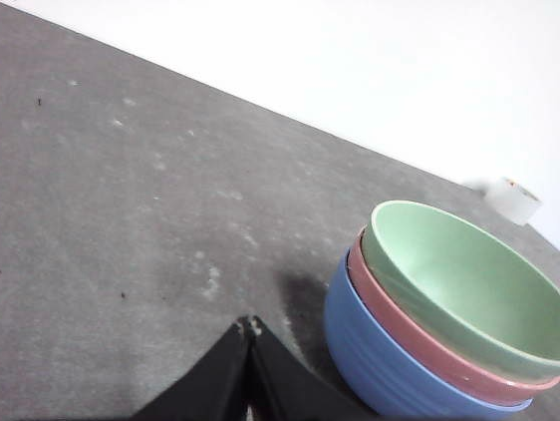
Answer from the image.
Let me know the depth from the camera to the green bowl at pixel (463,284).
0.37 meters.
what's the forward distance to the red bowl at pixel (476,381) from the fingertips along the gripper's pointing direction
0.08 meters.
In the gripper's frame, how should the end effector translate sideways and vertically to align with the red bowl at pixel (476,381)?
Right 0.12 meters, then down 0.08 meters.
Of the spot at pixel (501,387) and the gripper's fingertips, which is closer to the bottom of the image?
The spot at pixel (501,387).
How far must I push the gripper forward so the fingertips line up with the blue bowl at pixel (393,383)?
0.10 meters.
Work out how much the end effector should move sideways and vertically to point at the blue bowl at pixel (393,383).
Right 0.08 meters, then down 0.10 meters.
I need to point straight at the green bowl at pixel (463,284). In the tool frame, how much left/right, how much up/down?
Right 0.17 meters, then down 0.09 meters.
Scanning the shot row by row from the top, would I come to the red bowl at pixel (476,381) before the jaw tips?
No.
